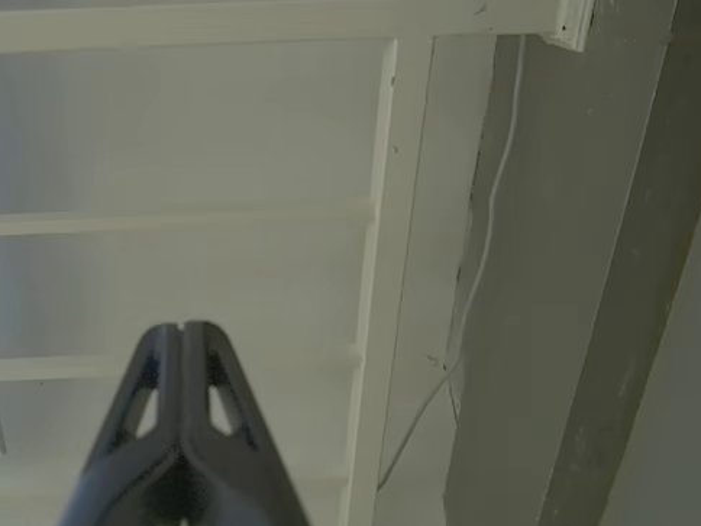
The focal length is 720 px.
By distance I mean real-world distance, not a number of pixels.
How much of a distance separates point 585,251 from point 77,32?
0.548 meters

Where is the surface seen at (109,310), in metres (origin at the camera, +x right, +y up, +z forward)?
(-0.370, -0.075, 1.059)

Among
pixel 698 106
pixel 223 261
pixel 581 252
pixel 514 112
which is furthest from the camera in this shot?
pixel 223 261

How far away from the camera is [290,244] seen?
1.088 meters

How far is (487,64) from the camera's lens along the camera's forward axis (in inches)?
39.39

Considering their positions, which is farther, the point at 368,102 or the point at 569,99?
the point at 368,102

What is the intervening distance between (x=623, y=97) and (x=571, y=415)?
32.7 cm

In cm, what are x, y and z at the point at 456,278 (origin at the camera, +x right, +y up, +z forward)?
(15.2, -2.6, 114.0)

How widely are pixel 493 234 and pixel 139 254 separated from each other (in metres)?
0.488

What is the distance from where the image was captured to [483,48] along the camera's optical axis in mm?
986

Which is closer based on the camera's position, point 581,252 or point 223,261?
point 581,252

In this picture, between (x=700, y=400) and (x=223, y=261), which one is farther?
(x=223, y=261)

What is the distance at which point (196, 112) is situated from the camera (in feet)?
3.170

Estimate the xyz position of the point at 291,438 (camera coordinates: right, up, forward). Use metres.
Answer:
(-0.093, -0.284, 1.151)

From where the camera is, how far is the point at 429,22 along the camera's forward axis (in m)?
0.738

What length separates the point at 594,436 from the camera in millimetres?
843

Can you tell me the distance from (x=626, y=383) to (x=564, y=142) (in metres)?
0.256

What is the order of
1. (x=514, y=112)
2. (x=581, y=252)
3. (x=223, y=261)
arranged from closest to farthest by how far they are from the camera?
(x=581, y=252) → (x=514, y=112) → (x=223, y=261)

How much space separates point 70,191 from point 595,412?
2.327 ft

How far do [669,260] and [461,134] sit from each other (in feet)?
1.215

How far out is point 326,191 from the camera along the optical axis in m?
1.067

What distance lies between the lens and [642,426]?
0.835m

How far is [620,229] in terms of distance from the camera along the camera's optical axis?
73.5 centimetres
